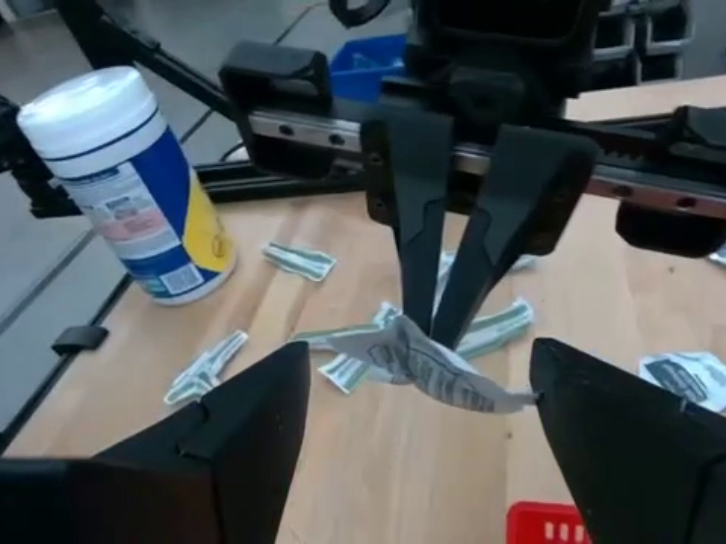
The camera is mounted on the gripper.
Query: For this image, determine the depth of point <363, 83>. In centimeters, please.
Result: About 205.8 centimeters
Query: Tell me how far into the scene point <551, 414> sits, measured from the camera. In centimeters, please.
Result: About 9.6 centimeters
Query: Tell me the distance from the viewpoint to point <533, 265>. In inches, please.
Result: About 16.9 inches
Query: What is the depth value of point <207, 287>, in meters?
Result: About 0.503 meters
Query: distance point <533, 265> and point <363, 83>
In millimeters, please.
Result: About 1814 millimeters
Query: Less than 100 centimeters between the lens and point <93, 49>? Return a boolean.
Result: True
